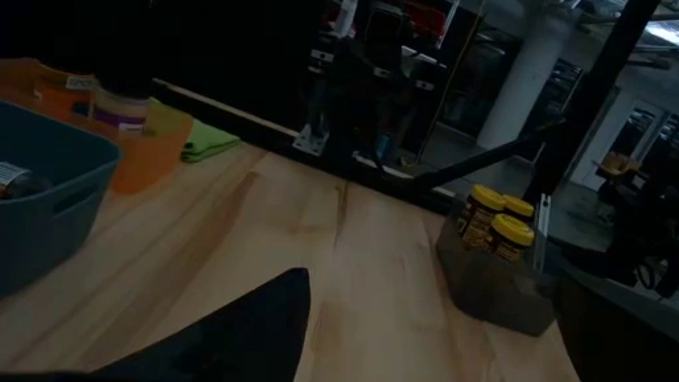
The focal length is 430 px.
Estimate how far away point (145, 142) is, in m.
0.450
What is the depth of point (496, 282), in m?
0.487
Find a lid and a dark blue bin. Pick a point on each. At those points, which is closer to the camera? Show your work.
Lid: at (507, 225), depth ≈ 48.4 cm
Dark blue bin: at (29, 230), depth ≈ 26.0 cm
Comparison: 26.0 < 48.4
Closer: dark blue bin
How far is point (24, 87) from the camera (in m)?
0.462
